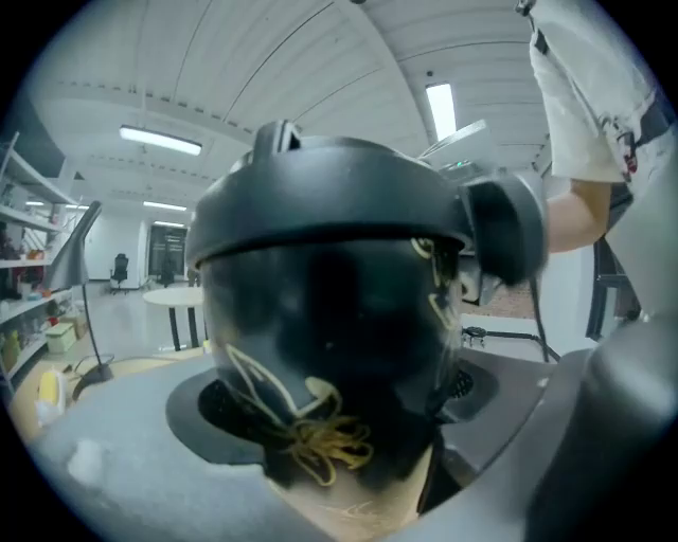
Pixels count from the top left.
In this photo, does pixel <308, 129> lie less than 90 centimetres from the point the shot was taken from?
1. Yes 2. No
2.
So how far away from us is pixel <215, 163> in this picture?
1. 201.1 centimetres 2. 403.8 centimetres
1.
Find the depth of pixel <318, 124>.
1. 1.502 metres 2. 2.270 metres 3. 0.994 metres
1.
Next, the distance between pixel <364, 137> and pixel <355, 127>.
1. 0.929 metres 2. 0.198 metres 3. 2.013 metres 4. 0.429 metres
2.
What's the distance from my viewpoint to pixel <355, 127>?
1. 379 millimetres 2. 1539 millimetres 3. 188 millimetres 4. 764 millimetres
2.
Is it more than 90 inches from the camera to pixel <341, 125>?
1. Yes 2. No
2.
